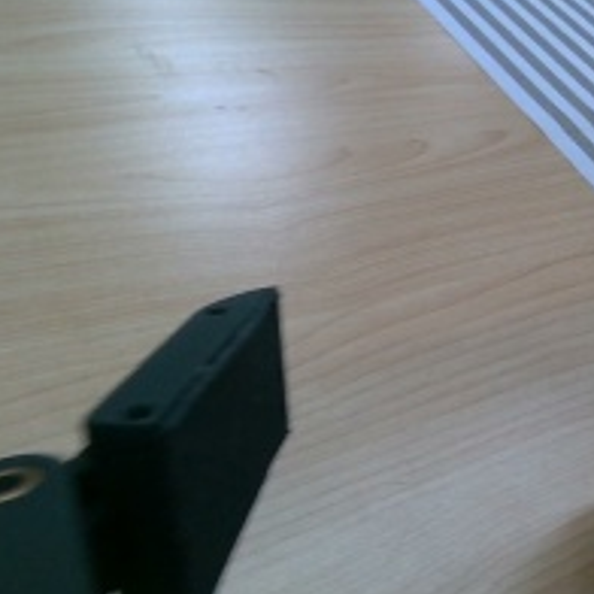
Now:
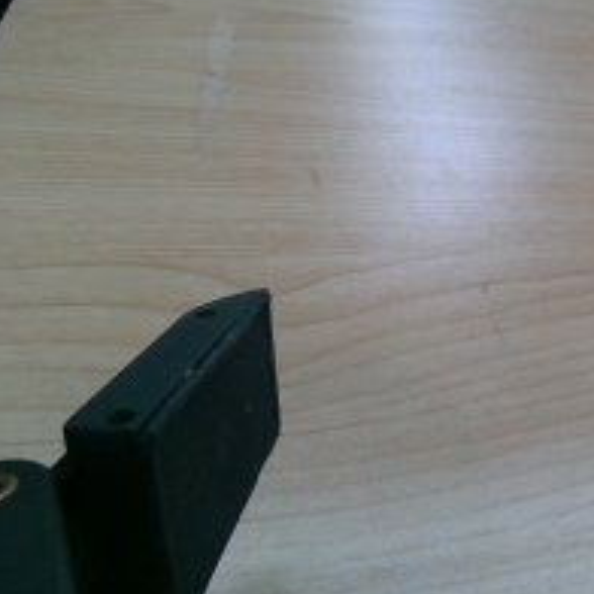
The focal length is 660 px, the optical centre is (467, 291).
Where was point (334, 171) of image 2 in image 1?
out of view
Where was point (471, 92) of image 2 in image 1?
out of view
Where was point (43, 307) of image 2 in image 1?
out of view
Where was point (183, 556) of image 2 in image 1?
on the gripper
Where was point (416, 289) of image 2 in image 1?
out of view
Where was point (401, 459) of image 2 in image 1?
out of view
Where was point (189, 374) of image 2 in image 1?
on the gripper
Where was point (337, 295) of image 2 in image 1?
out of view
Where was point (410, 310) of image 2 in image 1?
out of view
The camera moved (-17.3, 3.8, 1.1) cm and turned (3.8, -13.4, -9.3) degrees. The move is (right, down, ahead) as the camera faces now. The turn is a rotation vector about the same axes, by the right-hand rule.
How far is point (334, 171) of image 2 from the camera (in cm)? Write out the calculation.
Match in image 1: out of view, so can't triangulate
Estimated depth ≈ 20.9 cm
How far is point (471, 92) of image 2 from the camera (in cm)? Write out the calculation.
Match in image 1: out of view, so can't triangulate
Estimated depth ≈ 25.7 cm
